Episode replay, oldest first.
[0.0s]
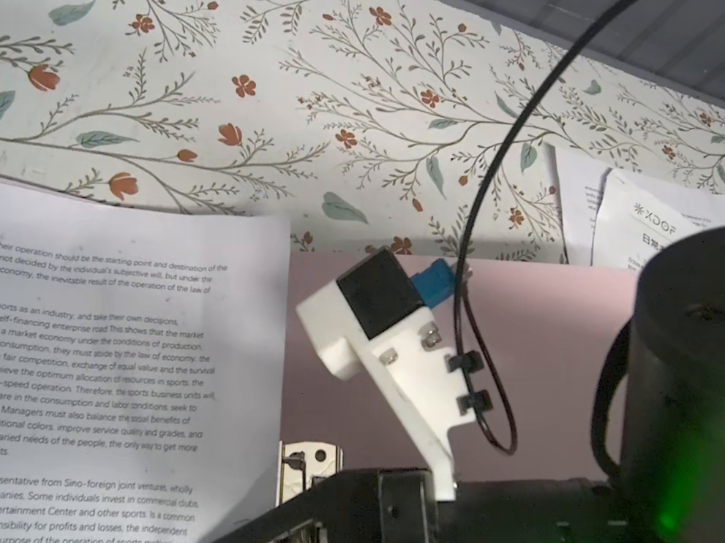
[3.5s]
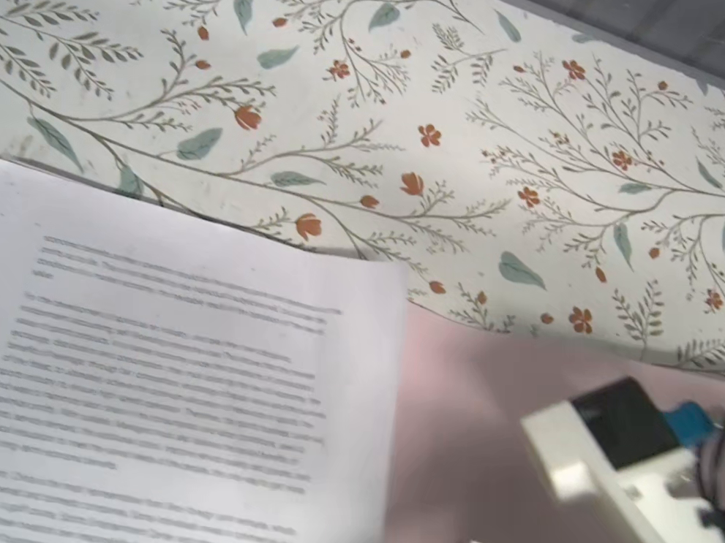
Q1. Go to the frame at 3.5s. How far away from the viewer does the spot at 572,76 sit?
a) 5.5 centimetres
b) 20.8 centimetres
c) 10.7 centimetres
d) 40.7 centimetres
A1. d)

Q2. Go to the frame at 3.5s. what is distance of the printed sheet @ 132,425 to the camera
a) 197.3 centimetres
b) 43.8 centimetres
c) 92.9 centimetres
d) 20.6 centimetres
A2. d)

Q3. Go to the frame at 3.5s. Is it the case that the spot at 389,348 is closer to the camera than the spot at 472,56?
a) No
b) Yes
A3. b)

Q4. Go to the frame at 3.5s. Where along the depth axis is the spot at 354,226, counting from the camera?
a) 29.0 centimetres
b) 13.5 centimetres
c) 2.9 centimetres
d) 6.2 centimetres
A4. a)

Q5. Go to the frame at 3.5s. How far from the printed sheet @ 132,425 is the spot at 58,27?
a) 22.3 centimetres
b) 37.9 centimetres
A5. a)

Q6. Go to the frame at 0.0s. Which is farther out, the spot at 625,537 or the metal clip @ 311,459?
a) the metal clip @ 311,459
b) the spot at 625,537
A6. a)

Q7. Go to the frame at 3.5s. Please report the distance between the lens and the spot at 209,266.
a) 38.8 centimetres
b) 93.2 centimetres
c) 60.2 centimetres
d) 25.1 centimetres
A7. d)

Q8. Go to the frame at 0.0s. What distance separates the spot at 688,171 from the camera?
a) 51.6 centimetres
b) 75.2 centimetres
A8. a)

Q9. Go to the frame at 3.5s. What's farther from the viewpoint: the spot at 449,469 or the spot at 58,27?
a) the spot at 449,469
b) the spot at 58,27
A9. b)

